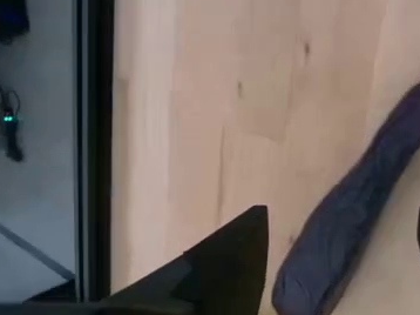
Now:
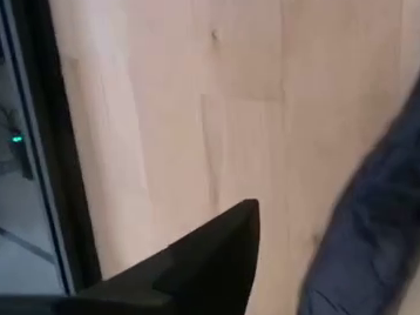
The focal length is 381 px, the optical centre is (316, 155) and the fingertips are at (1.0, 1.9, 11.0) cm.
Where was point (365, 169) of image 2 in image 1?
[330, 197]
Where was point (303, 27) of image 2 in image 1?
[304, 94]
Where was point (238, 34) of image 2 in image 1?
[258, 90]
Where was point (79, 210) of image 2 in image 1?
[103, 202]
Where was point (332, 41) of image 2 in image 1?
[322, 108]
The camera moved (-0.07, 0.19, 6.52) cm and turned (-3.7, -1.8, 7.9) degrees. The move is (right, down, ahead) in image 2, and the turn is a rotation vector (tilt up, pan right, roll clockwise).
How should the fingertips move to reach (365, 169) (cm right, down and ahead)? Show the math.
In image 1: (330, 197)
Lens distortion: small
With the camera's turn undone = (330, 197) rotated by (3.7, 1.8, -7.9) degrees = (346, 169)
Disparity in x = 346 - 365 = -19 px
Pixels from centre = 346 - 316 = 30 px
Depth = (focal length × move right - pixels from centre × move ahead) / disparity = (381 × (-0.07) - 30 × 6.52) / (-19) = (-26.67 - 195.6) / (-19) = -222.27 / (-19) = 11.7 cm
Right of the camera = (x - centre x) × depth / focal length = (365 - 316) × 11.7 / 381 = 1.5 cm
Down from the camera = (y - centre y) × depth / focal length = (169 - 155) × 11.7 / 381 = 0.4 cm
Offset = (right, down, depth) - fingertips = (1.5, 0.4, 11.7) - (1.0, 1.9, 11.0) = (0.5, -1.5, 0.7) cm
Between the fingers? maybe
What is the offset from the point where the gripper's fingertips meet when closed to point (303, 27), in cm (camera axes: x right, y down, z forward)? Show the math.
In image 1: (304, 94)
Lens distortion: small
With the camera's turn undone = (304, 94) rotated by (3.7, 1.8, -7.9) degrees = (306, 70)
Disparity in y = 70 - 27 = 43 px
Pixels from centre = 70 - 155 = -85 px
Depth = (focal length × move down - pixels from centre × move ahead) / disparity = (381 × 0.19 - (-85) × 6.52) / 43 = (72.39 - (-554.2)) / 43 = 626.59 / 43 = 14.6 cm
Right of the camera = (x - centre x) × depth / focal length = (303 - 316) × 14.6 / 381 = -0.5 cm
Down from the camera = (y - centre y) × depth / focal length = (27 - 155) × 14.6 / 381 = -4.9 cm
Offset = (right, down, depth) - fingertips = (-0.5, -4.9, 14.6) - (1.0, 1.9, 11.0) = (-1.5, -6.8, 3.6) cm
Between the fingers? no
